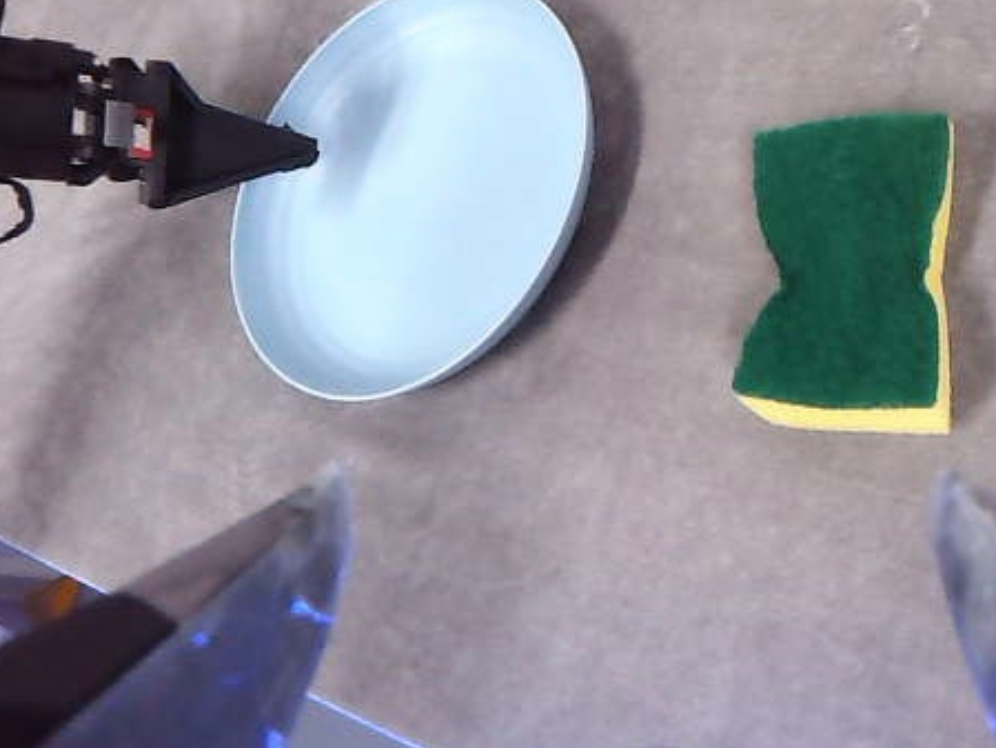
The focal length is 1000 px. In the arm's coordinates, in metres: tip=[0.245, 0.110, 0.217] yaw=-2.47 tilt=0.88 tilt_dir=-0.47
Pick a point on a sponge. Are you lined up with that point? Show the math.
Sponge: at (846, 345)
Going straight down, the gripper lands at: (945, 643)
Gap right in the image: about -0.013 m
Gap up in the image: about 0.085 m
Image right, in the arm's axes = (cos(yaw), sin(yaw)) = (cos(-2.47), sin(-2.47)) = (-0.783, -0.622)
Image up, in the arm's axes = (-sin(yaw), cos(yaw)) = (0.622, -0.783)
Move = gap right * image right + gap up * image up = -0.013 * (-0.783, -0.622) + 0.085 * (0.622, -0.783) = (0.063, -0.058) m
Target = tip + move = (0.245, 0.110) + (0.063, -0.058) = (0.308, 0.052) m
Length of the move = sqrt(0.063^2 + (-0.058)^2) = 0.086 m
Lined up (within 0.02 m)? 0.086 >= 0.02, so no
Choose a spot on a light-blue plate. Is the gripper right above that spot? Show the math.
Light-blue plate: at (389, 260)
Going straight down, the gripper lands at: (945, 643)
Gap right in the image: about -0.231 m
Gap up in the image: about 0.172 m
Image right, in the arm's axes = (cos(yaw), sin(yaw)) = (cos(-2.47), sin(-2.47)) = (-0.783, -0.622)
Image up, in the arm's axes = (-sin(yaw), cos(yaw)) = (0.622, -0.783)
Move = gap right * image right + gap up * image up = -0.231 * (-0.783, -0.622) + 0.172 * (0.622, -0.783) = (0.288, 0.009) m
Target = tip + move = (0.245, 0.110) + (0.288, 0.009) = (0.533, 0.119) m
Length of the move = sqrt(0.288^2 + 0.009^2) = 0.288 m
Lined up (within 0.02 m)? 0.288 >= 0.02, so no
